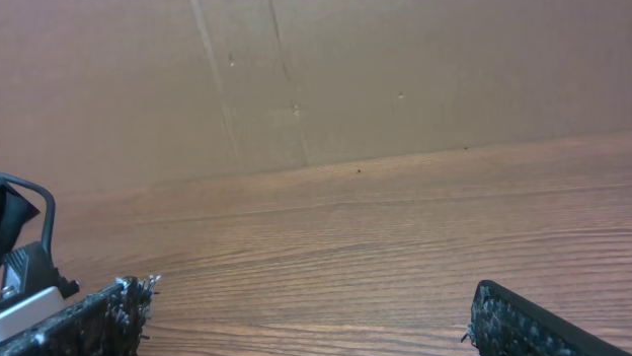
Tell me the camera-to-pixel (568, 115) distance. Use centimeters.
53.8 cm.
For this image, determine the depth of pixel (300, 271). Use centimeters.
38.7 cm.
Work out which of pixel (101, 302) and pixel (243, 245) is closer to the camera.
Pixel (101, 302).
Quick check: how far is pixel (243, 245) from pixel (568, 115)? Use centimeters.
56.1 cm.
